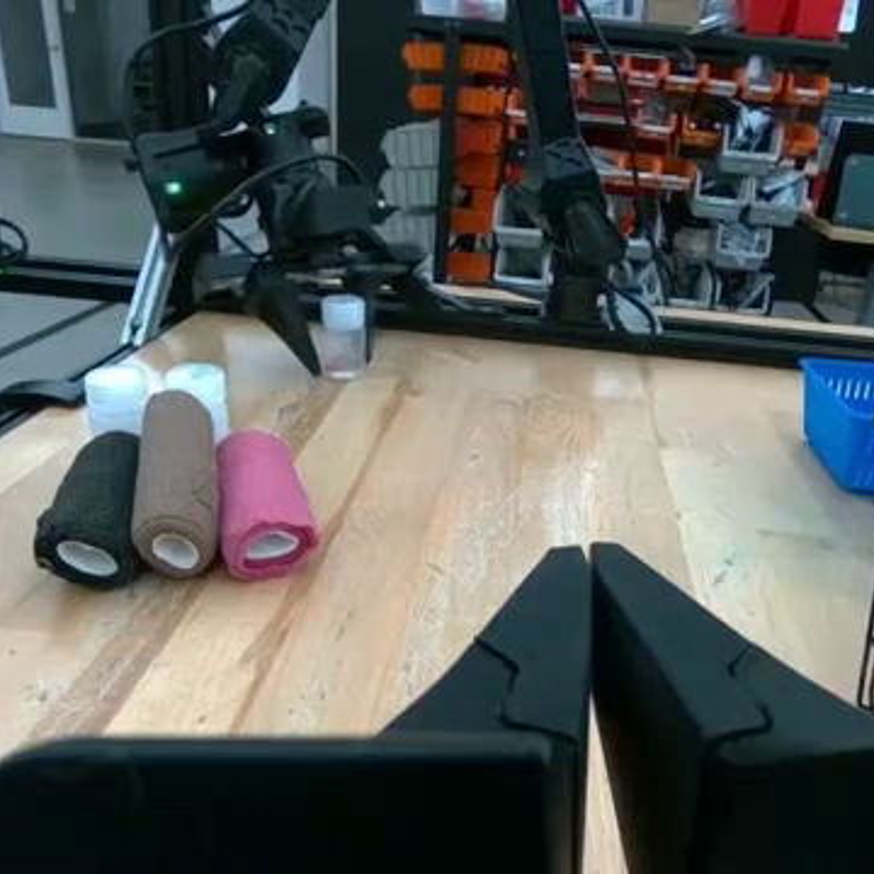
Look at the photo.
Prompt: I'd like to know the width of the tan roll. [millimeters] Digits only.
Response: 36

Prompt: the depth at the tan roll? [millimeters] Digits only.
Response: 373

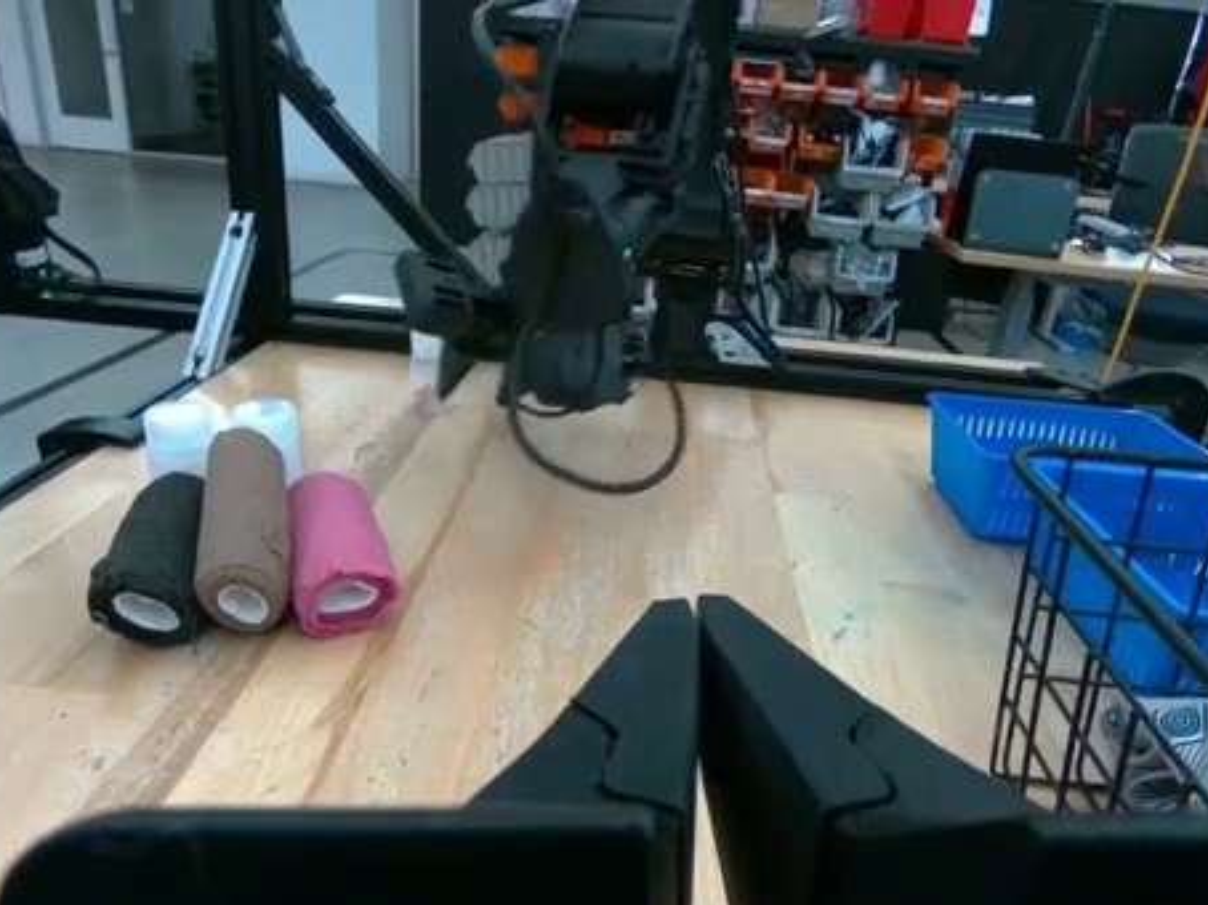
Prompt: the depth at the tan roll? [millimeters] Digits only.
Response: 369

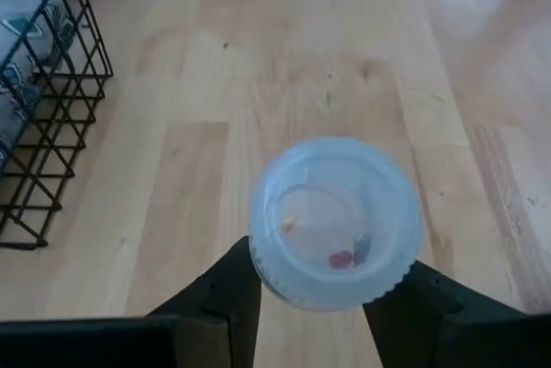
Prompt: the depth at the white bottle? [millimeters] Digits only.
Response: 72

